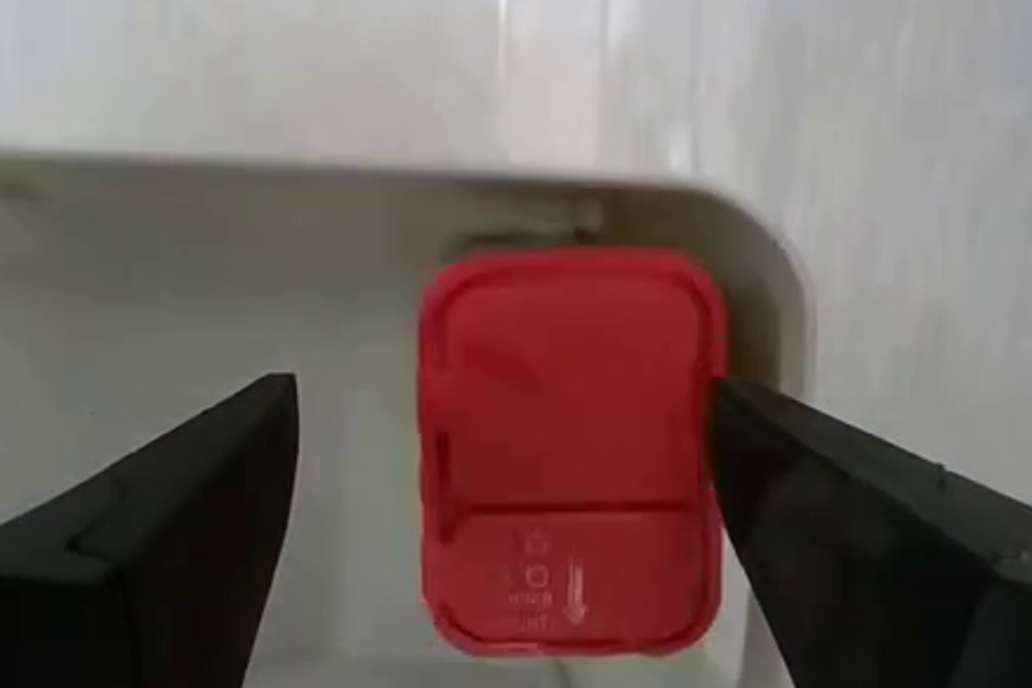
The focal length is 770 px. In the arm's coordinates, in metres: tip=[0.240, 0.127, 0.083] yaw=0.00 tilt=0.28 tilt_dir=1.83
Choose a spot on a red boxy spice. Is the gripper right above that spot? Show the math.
Red boxy spice: at (571, 448)
Where the gripper would land: (509, 413)
Offset right in the picture ≈ 0.009 m
Offset up in the picture ≈ -0.005 m
Picture right, in the arm's axes = (cos(yaw), sin(yaw)) = (cos(0.00), sin(0.00)) = (1.000, 0.000)
Picture up, in the arm's axes = (-sin(yaw), cos(yaw)) = (0.000, 1.000)
Move = offset right * picture right + offset up * picture up = 0.009 * (1.000, 0.000) + (-0.005) * (0.000, 1.000) = (0.009, -0.005) m
New position = tip + move = (0.240, 0.127) + (0.009, -0.005) = (0.249, 0.122) m
Distance to move = sqrt(0.009^2 + (-0.005)^2) = 0.010 m
Lined up (within 0.02 m)? 0.010 < 0.02, so yes
